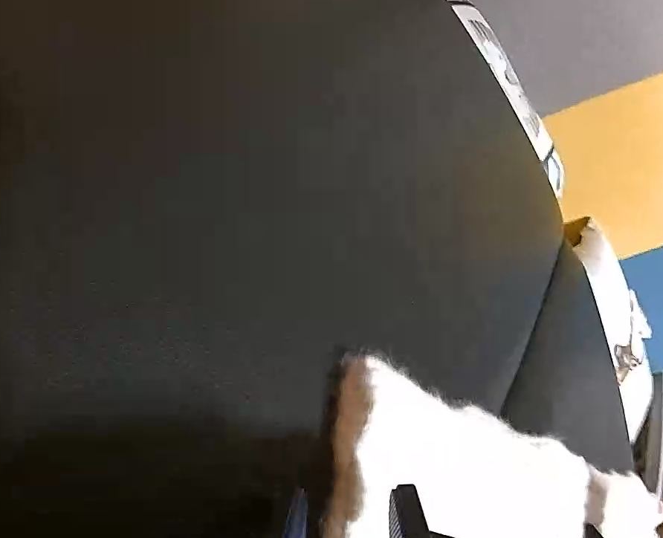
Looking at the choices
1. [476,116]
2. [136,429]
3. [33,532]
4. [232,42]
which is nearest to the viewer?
[33,532]

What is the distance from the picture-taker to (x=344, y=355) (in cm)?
16.5

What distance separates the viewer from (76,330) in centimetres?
10.5

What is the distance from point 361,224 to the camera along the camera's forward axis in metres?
0.195

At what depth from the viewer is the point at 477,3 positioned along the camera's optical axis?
0.855 metres

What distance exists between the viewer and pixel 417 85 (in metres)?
0.277

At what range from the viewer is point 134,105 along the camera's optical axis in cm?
13.4

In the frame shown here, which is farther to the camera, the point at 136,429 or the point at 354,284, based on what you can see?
the point at 354,284

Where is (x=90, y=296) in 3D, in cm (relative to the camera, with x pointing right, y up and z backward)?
(-6.4, -0.5, -11.0)

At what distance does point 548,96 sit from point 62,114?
99.8cm

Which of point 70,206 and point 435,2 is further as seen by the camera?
point 435,2

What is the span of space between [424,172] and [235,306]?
0.148 m

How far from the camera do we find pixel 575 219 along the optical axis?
0.961 m

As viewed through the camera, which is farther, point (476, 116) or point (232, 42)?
point (476, 116)

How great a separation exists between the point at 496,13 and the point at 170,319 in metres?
1.017

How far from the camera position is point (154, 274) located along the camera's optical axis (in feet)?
0.411

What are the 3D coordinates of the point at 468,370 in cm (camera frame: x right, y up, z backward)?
(7.0, -5.0, -22.1)

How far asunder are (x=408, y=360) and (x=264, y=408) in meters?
0.076

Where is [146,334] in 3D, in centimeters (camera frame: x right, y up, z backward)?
(-5.1, -1.6, -11.8)

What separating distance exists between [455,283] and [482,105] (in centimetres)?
20.0

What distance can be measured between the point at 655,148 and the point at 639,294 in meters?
0.368

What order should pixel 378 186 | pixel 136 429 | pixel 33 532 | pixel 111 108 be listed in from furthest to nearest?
pixel 378 186 > pixel 111 108 > pixel 136 429 > pixel 33 532

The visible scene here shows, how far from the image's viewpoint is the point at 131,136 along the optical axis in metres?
0.131
